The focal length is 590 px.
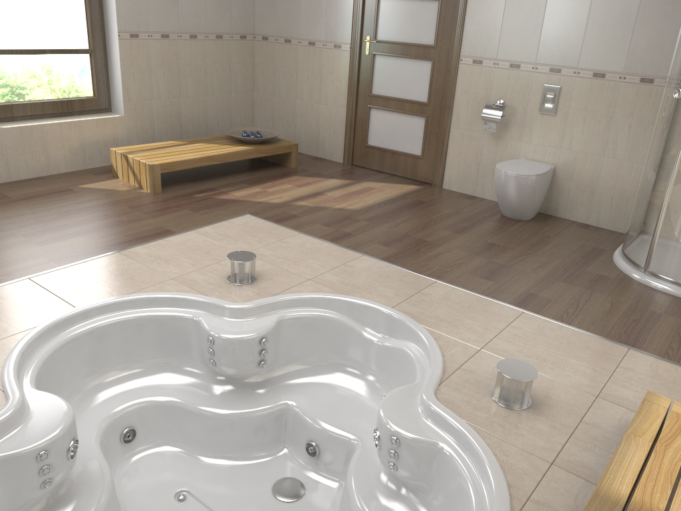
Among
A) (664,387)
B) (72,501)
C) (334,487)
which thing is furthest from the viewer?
(334,487)

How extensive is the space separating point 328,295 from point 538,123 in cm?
239

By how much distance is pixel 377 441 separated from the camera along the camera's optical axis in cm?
222

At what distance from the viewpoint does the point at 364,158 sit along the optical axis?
5.45 metres

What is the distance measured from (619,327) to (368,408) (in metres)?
1.28

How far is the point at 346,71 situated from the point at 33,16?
8.23 ft

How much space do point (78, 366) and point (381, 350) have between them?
4.56ft

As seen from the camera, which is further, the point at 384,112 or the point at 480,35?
the point at 384,112

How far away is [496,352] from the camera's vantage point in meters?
2.57

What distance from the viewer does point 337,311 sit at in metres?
2.95

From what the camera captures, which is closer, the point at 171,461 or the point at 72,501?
the point at 72,501

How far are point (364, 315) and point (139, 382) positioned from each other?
1.13 m

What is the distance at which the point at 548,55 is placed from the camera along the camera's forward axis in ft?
13.7

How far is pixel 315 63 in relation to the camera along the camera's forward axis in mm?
5483

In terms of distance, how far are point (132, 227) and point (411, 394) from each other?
221 centimetres

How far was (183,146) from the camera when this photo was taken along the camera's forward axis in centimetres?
486

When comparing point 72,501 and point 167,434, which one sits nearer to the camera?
point 72,501

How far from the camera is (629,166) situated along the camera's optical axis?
405cm

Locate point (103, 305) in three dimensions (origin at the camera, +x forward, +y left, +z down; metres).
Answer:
(2.72, 1.10, 0.23)

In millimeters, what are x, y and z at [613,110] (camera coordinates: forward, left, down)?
(4017, -1860, -985)

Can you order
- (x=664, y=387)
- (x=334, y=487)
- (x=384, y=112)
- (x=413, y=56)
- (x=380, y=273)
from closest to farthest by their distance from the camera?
(x=664, y=387)
(x=334, y=487)
(x=380, y=273)
(x=413, y=56)
(x=384, y=112)

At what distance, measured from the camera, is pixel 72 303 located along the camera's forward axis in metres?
2.74

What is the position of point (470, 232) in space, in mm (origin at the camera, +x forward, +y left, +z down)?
(4003, -882, -156)
